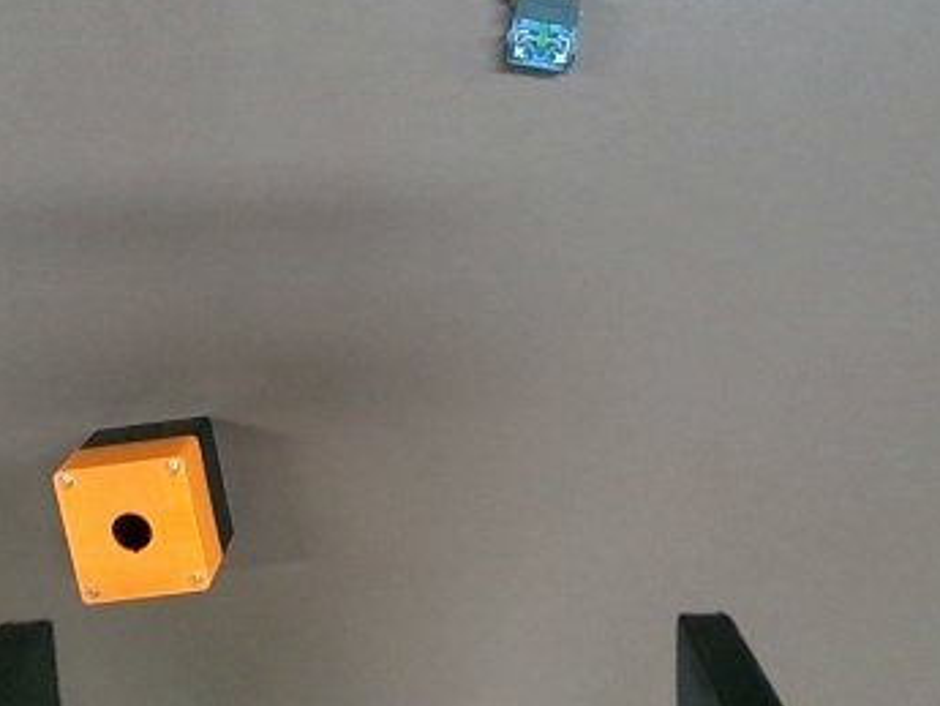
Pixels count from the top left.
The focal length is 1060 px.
Relative to the gripper, is the orange box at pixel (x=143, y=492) on the left? Return a boolean.
true
Determine the axial distance between the fingertips and the orange box.
Looking down the gripper's axis, the fingertips are behind the orange box by 38.4 centimetres.
